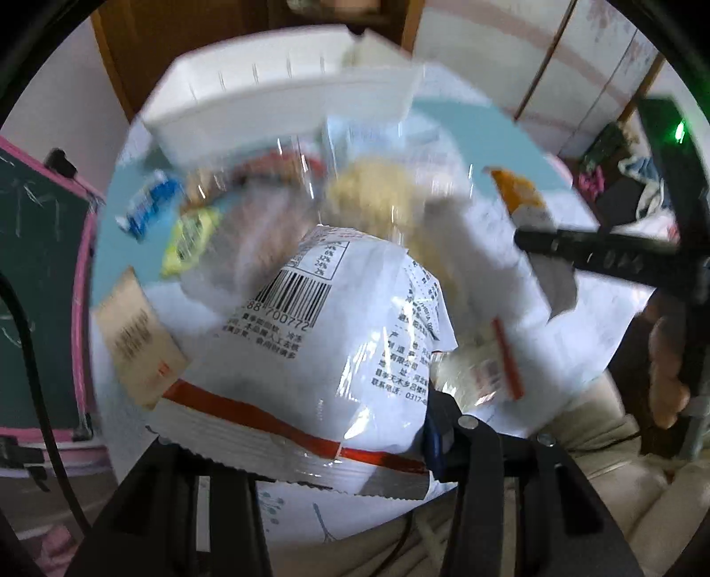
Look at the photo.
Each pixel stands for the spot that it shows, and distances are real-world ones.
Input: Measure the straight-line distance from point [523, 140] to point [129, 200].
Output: roughly 23.3 inches
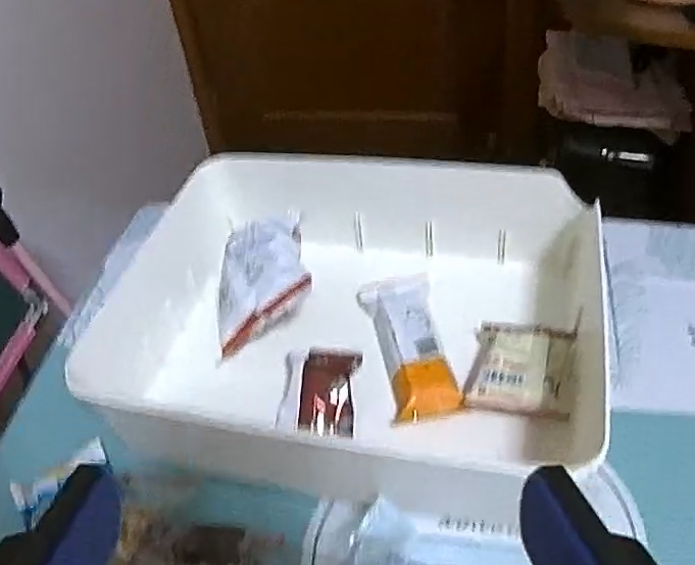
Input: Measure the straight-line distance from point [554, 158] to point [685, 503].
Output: roughly 37.3 inches
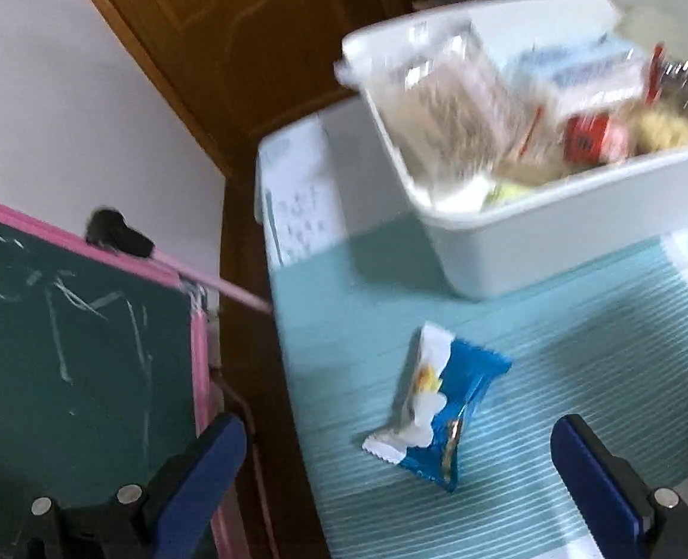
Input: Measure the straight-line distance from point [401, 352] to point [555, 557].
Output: roughly 5.7 inches
